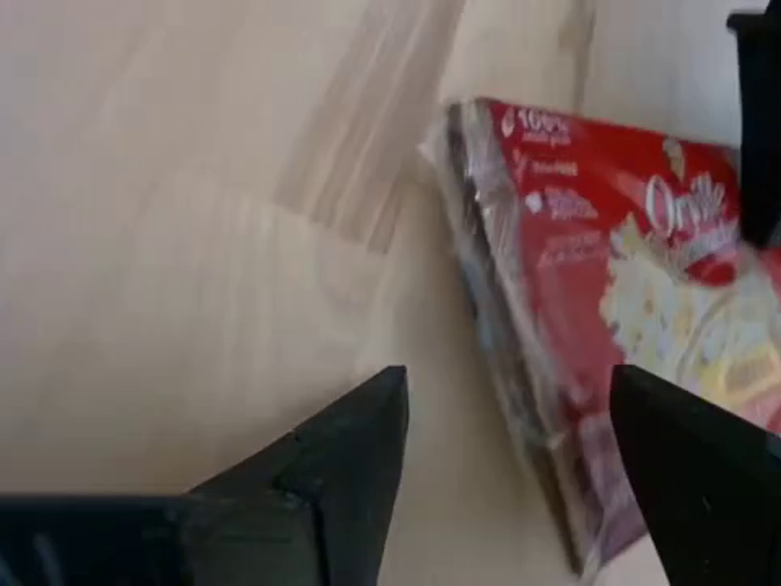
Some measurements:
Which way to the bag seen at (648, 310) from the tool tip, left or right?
right
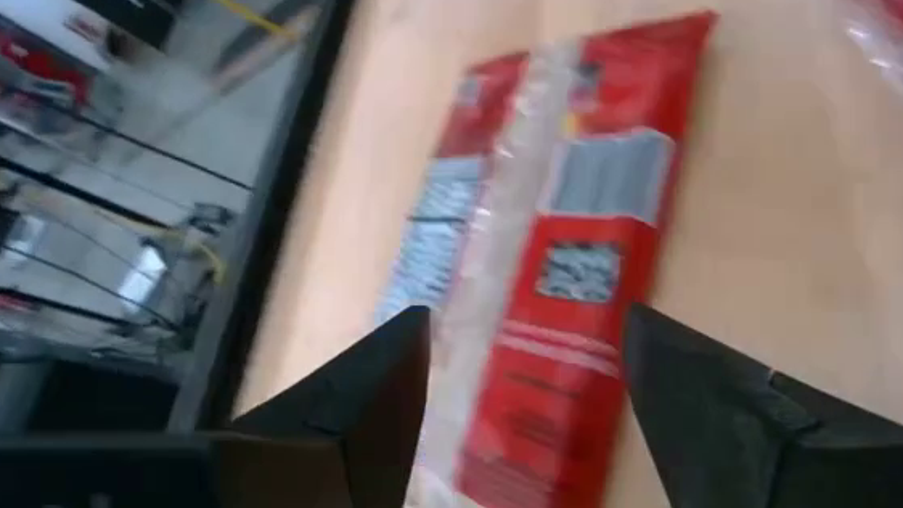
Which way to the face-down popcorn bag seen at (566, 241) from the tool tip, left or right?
right
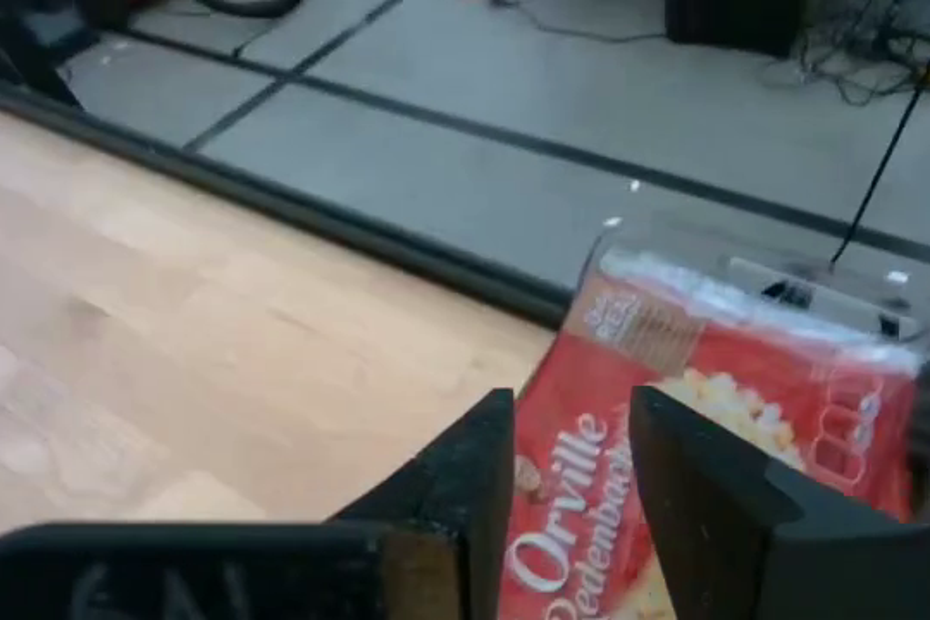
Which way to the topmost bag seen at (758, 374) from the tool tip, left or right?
right
